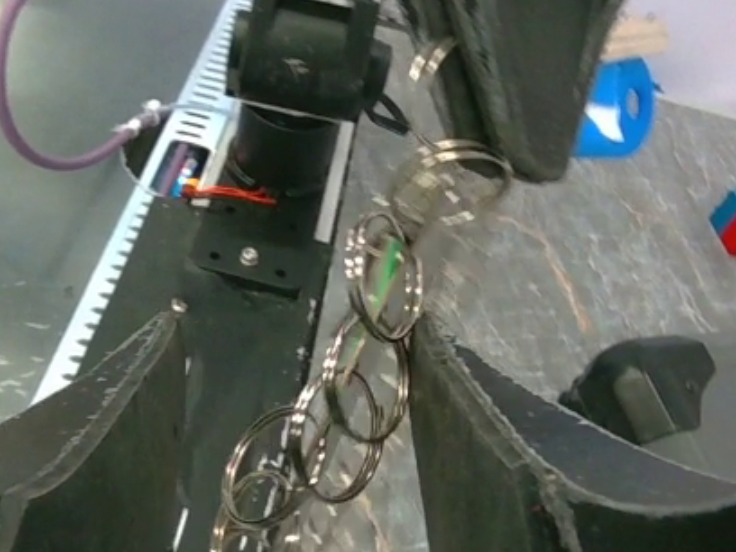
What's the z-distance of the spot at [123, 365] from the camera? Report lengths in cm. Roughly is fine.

11

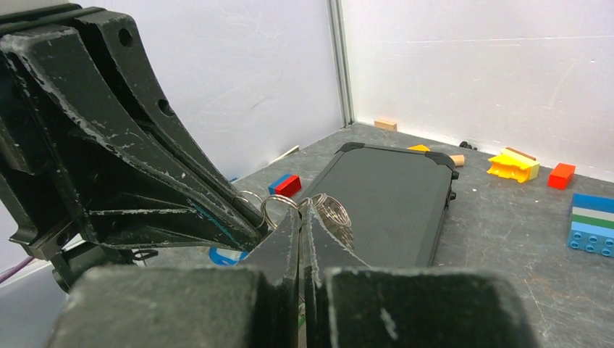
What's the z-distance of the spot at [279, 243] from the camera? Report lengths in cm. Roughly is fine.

10

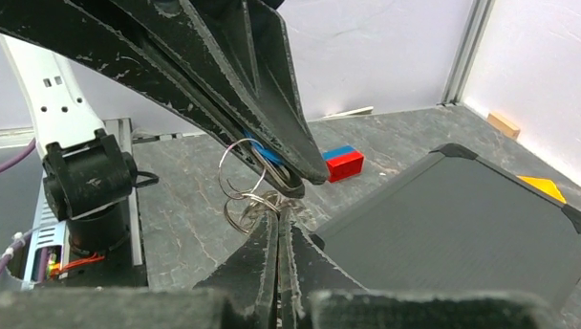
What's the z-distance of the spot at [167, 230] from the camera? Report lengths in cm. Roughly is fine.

54

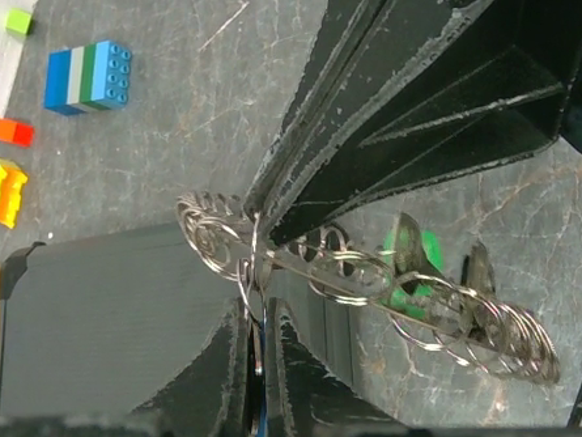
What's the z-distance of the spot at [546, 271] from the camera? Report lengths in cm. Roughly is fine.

40

